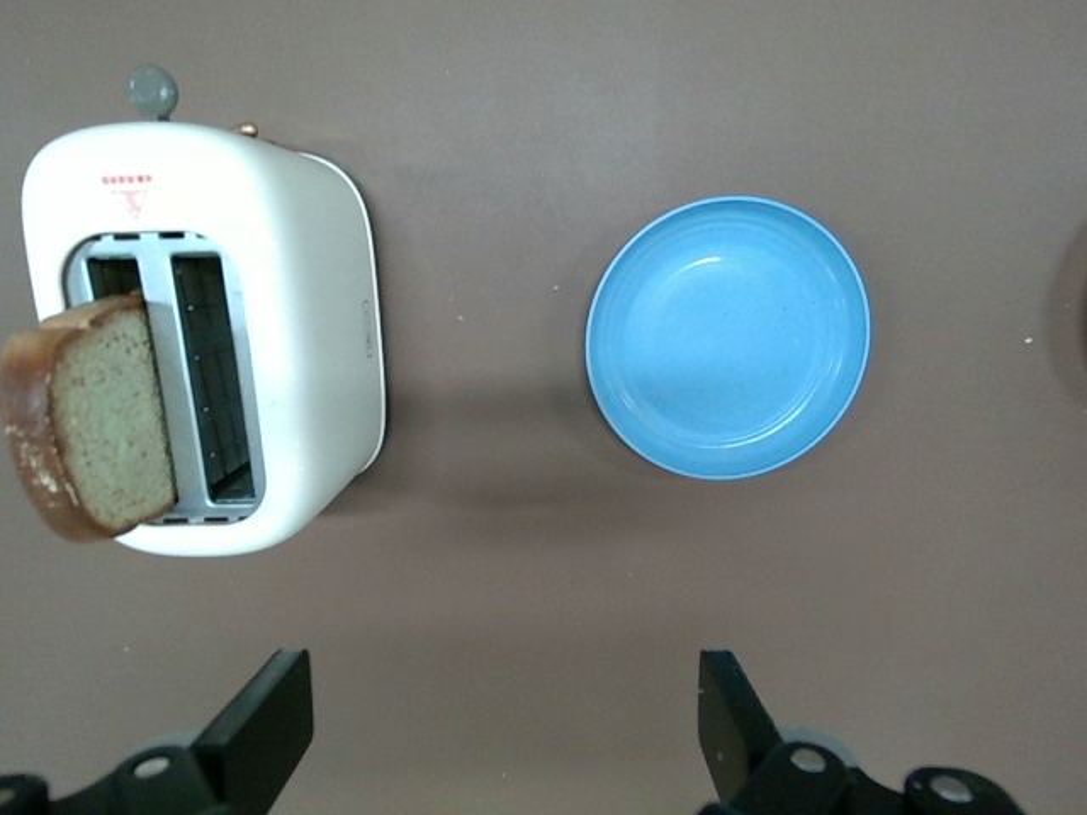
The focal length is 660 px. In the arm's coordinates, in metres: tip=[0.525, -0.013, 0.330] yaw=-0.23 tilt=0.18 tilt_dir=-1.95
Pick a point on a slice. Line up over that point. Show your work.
Slice: pixel (85, 423)
Where the gripper would land: (546, 377)
Offset right in the image ≈ -0.192 m
Offset up in the image ≈ 0.029 m, after correcting for the viewing angle (in raw pixels, the point is below the landing spot)
Image right, in the arm's axes = (cos(yaw), sin(yaw)) = (cos(-0.23), sin(-0.23)) = (0.974, -0.228)
Image up, in the arm's axes = (-sin(yaw), cos(yaw)) = (0.228, 0.974)
Move = offset right × image right + offset up × image up = -0.192 × (0.974, -0.228) + 0.029 × (0.228, 0.974) = (-0.180, 0.072) m
Target = tip + move = (0.525, -0.013) + (-0.180, 0.072) = (0.345, 0.059) m
Length of the move = √((-0.180)² + 0.072²) = 0.194 m
Already lined up (within 0.02 m)? 0.194 ≥ 0.02, so no
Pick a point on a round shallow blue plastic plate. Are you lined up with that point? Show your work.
Round shallow blue plastic plate: pixel (726, 338)
Where the gripper would land: (546, 377)
Offset right in the image ≈ 0.130 m
Offset up in the image ≈ 0.027 m
Image right, in the arm's axes = (cos(yaw), sin(yaw)) = (cos(-0.23), sin(-0.23)) = (0.974, -0.228)
Image up, in the arm's axes = (-sin(yaw), cos(yaw)) = (0.228, 0.974)
Move = offset right × image right + offset up × image up = 0.130 × (0.974, -0.228) + 0.027 × (0.228, 0.974) = (0.133, -0.003) m
Target = tip + move = (0.525, -0.013) + (0.133, -0.003) = (0.658, -0.016) m
Length of the move = √(0.133² + (-0.003)²) = 0.133 m
Lined up (within 0.02 m)? 0.133 ≥ 0.02, so no
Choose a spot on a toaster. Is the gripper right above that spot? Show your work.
Toaster: pixel (243, 238)
Where the gripper would land: (546, 377)
Offset right in the image ≈ -0.138 m
Offset up in the image ≈ 0.104 m
Image right, in the arm's axes = (cos(yaw), sin(yaw)) = (cos(-0.23), sin(-0.23)) = (0.974, -0.228)
Image up, in the arm's axes = (-sin(yaw), cos(yaw)) = (0.228, 0.974)
Move = offset right × image right + offset up × image up = -0.138 × (0.974, -0.228) + 0.104 × (0.228, 0.974) = (-0.111, 0.133) m
Target = tip + move = (0.525, -0.013) + (-0.111, 0.133) = (0.414, 0.120) m
Length of the move = √((-0.111)² + 0.133²) = 0.173 m
Lined up (within 0.02 m)? 0.173 ≥ 0.02, so no
